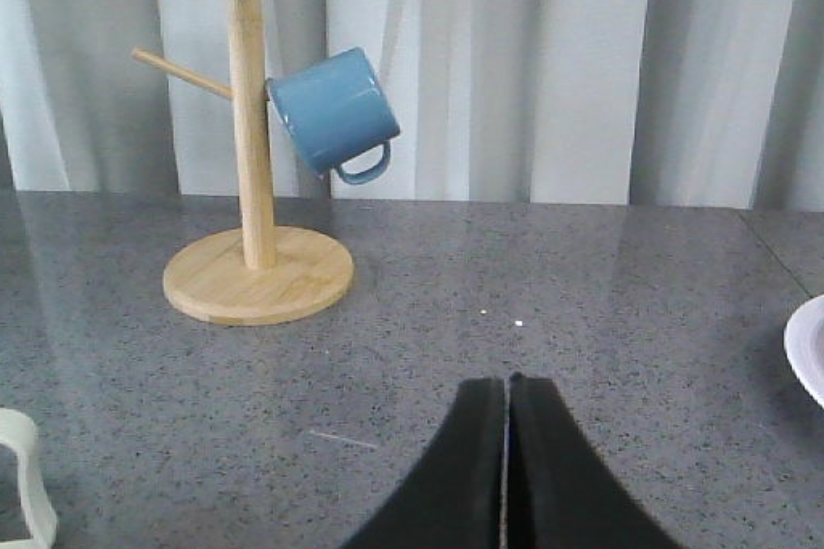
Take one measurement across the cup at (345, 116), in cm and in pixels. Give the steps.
Actual span: about 6.5 cm
Endpoints: (293, 141), (385, 99)
Span in the image = sqrt((385 - 293)^2 + (141 - 99)^2) = 101 px
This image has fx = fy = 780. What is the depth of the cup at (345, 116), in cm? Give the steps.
Depth = focal length * actual span / span in the image = 780 * 6.5 / 101 = 50.2 cm
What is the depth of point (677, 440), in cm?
45.5
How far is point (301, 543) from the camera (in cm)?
36.9
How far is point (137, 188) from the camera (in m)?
0.73
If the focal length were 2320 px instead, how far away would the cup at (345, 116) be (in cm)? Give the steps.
Depth = focal length * actual span / span in the image = 2320 * 6.5 / 101 = 149.3 cm
